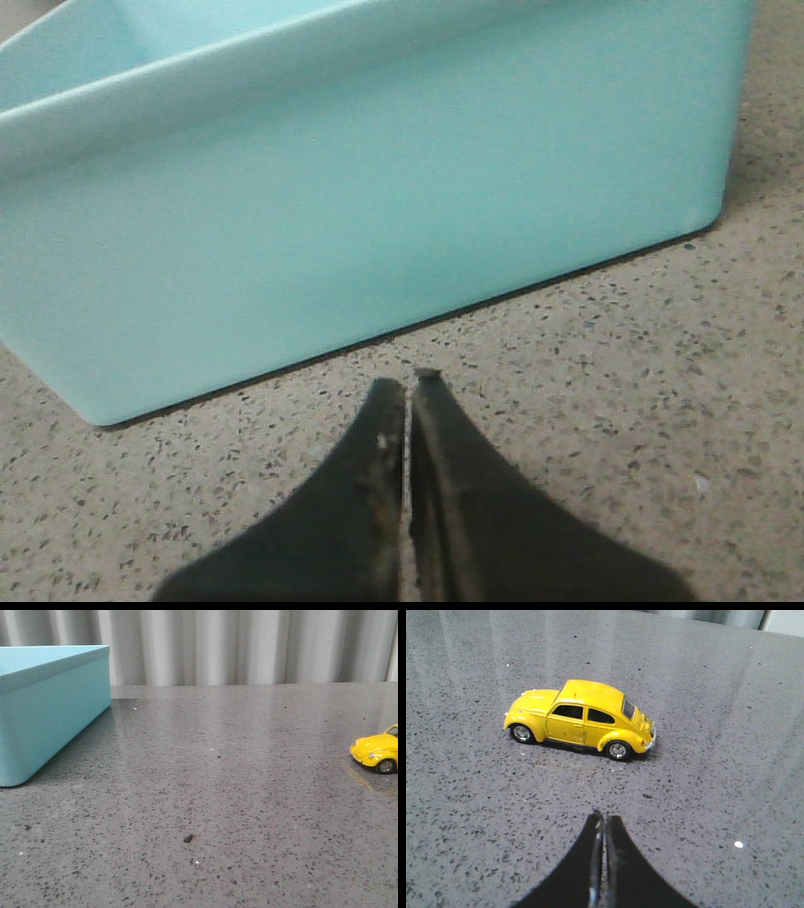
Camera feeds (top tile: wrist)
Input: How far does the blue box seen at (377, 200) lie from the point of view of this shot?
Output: Roughly 6.7 inches.
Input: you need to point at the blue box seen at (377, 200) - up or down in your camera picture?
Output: The gripper should go up.
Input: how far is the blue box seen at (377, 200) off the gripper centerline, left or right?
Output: 0.2 inches to the left or so.
